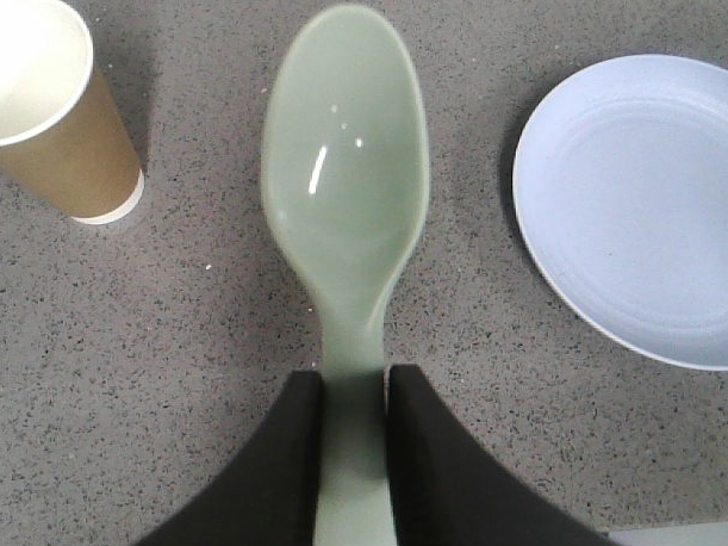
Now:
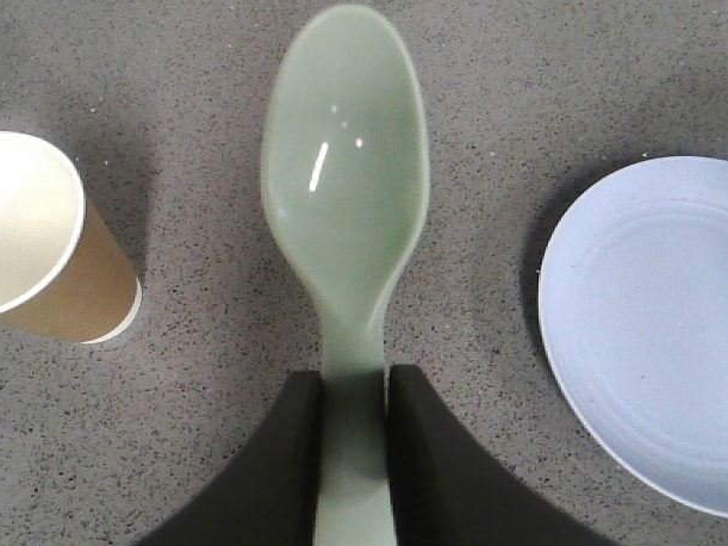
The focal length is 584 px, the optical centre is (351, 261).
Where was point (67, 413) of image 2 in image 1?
[75, 284]
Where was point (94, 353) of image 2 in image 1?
[100, 233]
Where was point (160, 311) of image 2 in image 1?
[161, 197]
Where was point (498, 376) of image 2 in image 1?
[476, 255]
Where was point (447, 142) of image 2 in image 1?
[431, 49]
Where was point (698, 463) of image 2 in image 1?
[661, 328]
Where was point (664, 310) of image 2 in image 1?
[631, 196]
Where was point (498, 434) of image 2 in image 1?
[475, 305]
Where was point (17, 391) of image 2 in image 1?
[28, 266]
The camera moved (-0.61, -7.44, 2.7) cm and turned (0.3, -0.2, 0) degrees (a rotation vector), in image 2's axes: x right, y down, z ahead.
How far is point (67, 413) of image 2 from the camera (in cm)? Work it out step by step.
Same point in image 1: (75, 284)
Lens distortion: small
Without the rotation = (75, 284) rotated by (-0.3, 0.2, 0) degrees = (77, 287)
Shift in y = 287 - 413 = -126 px
Pixels from centre = 287 - 261 = 26 px
Depth = (focal length × move down - pixels from centre × move ahead) / shift = (584 × (-7.44) - 26 × 2.7) / (-126) = (-4344.96 - 70.2) / (-126) = -4415.16 / (-126) = 35.0 cm
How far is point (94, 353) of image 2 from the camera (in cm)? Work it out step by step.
Same point in image 1: (100, 233)
Lens distortion: small
Without the rotation = (100, 233) rotated by (-0.3, 0.2, 0) degrees = (102, 236)
Shift in y = 236 - 353 = -117 px
Pixels from centre = 236 - 261 = -25 px
Depth = (focal length × move down - pixels from centre × move ahead) / shift = (584 × (-7.44) - (-25) × 2.7) / (-117) = (-4344.96 - (-67.5)) / (-117) = -4277.46 / (-117) = 36.6 cm
